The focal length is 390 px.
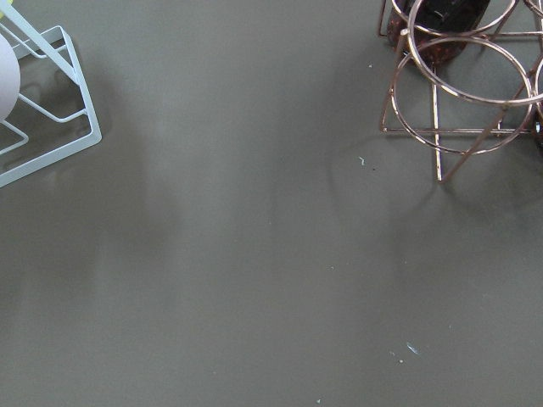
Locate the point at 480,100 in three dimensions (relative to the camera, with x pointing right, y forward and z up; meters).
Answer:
(0.101, 0.191, 0.051)

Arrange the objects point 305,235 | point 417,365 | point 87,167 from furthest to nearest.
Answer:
point 87,167, point 305,235, point 417,365

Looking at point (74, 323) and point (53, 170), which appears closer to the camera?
point (74, 323)

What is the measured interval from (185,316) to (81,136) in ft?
0.62

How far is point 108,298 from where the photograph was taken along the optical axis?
0.31 meters

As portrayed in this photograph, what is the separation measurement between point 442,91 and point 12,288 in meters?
0.39

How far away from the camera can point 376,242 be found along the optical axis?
0.964ft

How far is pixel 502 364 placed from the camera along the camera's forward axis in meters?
0.26

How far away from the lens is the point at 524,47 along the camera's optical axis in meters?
0.32

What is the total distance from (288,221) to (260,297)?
0.06 metres

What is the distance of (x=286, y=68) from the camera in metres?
0.35

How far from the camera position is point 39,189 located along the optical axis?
0.35m

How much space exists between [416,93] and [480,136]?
0.385 ft

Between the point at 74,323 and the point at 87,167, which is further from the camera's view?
the point at 87,167

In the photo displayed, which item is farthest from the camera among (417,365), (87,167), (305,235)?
(87,167)

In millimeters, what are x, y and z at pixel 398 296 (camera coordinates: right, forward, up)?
(90, 281, -65)

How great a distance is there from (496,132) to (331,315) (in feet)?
0.61

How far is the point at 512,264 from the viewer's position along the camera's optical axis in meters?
0.28

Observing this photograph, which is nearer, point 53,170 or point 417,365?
point 417,365

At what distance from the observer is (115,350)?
29.8 cm

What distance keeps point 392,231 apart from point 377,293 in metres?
0.05

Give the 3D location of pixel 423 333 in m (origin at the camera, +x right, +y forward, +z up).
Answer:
(0.105, 0.272, -0.088)

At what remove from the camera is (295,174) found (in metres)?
0.32
